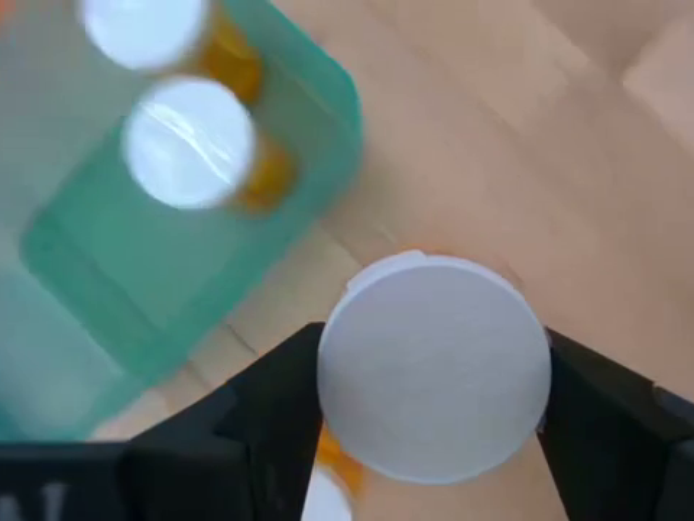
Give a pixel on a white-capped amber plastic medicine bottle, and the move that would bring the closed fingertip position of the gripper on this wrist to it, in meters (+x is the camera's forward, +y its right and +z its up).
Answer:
(433, 366), offset (-0.023, -0.004, -0.002)

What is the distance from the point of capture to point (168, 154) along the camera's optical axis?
6.55 inches

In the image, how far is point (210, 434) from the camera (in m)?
0.059

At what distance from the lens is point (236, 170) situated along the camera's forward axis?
0.162 metres

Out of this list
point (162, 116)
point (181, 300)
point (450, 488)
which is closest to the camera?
point (162, 116)

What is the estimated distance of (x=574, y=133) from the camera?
20.5 centimetres

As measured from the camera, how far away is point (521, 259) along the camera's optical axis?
0.210 metres

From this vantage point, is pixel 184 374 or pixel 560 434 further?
pixel 184 374

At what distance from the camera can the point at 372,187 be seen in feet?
0.732

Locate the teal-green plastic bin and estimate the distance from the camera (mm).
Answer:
(99,310), 249 mm

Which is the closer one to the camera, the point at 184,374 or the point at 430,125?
the point at 430,125

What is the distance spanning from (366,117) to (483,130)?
0.183 ft

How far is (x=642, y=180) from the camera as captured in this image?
19.9 cm

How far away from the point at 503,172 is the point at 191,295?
163mm

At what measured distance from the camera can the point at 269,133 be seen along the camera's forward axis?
0.233 meters

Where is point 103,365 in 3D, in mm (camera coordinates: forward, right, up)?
(249, -124, -54)

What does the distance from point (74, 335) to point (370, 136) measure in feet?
0.599

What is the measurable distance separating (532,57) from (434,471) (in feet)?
0.636

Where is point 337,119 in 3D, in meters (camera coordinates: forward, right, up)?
(0.226, -0.004, 0.068)
